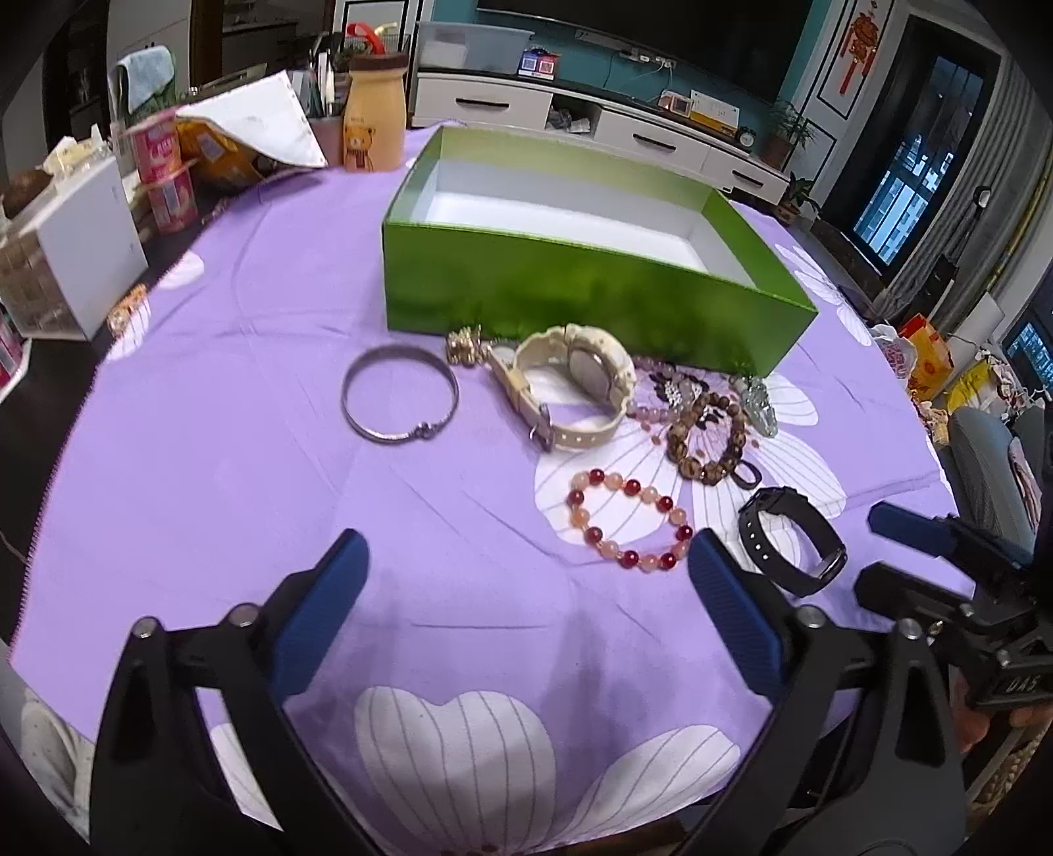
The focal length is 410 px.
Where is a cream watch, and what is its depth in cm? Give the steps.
Pixel: (593, 357)
Edge pixels: (540, 333), (544, 448)
Apparent span = √((544 - 540)² + (448 - 333)²) = 115 px
Real span ≈ 6.1 cm
Distance from the camera = focal length · real span / apparent span = 410 · 6.1 / 115 = 21.7 cm
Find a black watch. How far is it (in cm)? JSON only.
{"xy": [776, 500], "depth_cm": 20.0}
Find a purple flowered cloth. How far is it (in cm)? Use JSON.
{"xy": [510, 691], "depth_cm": 13.3}
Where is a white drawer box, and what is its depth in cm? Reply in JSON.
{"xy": [477, 102], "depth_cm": 137.9}
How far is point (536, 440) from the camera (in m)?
0.20
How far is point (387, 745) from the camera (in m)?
0.11
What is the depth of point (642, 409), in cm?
22.5
